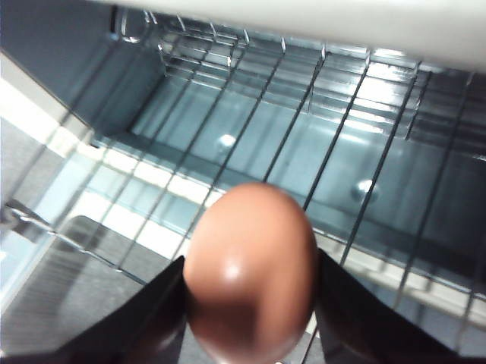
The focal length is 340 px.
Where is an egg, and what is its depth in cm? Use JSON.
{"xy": [250, 265], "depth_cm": 9.2}
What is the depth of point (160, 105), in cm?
27.4
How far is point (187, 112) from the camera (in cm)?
26.6
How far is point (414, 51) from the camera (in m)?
0.084
